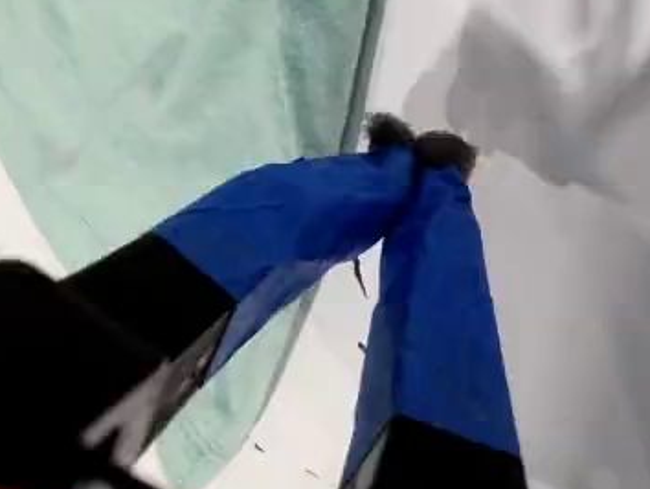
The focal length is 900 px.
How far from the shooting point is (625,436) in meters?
0.163

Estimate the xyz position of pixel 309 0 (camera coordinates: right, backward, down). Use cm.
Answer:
(-0.3, -17.2, -4.6)

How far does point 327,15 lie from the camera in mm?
171

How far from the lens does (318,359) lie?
214mm

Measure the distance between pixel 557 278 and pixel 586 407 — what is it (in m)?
0.026

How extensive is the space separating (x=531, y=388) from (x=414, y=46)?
0.070 m

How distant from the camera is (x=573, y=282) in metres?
0.159

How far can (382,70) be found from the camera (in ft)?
0.567

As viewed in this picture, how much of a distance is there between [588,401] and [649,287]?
2.9cm

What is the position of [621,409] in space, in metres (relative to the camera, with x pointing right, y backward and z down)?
(0.054, -0.161, 0.030)

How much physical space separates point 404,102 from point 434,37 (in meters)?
0.015

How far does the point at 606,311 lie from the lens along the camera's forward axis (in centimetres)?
15.6

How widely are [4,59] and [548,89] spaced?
183 millimetres

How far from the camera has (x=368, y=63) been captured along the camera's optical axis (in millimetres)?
174

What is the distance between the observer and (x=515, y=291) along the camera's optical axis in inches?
6.66

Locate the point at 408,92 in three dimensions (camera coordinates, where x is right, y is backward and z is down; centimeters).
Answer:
(1.6, -17.0, -2.9)

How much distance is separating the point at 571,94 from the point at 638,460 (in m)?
0.069

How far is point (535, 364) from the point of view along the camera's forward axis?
172mm
